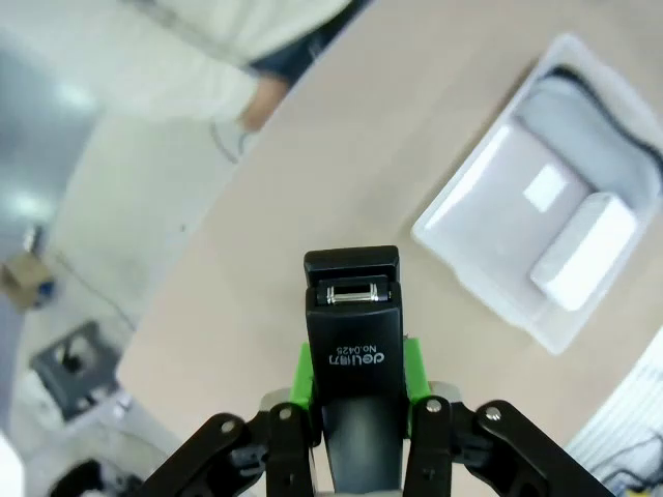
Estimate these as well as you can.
(1) Is the distance from the camera to the black stapler near (x=354, y=343) greater than the distance to the surface at (x=369, y=118)?
Solution: no
(2) How far into the scene is the surface at (x=376, y=159), counting from the camera? Roughly is fine.
Solution: 427 mm
(3) Say the depth of the surface at (x=470, y=61). Roughly is fine.
Solution: 396 mm
(4) Find the distance between the surface at (x=271, y=204) and the camera. Roughly is fine.
Solution: 451 mm
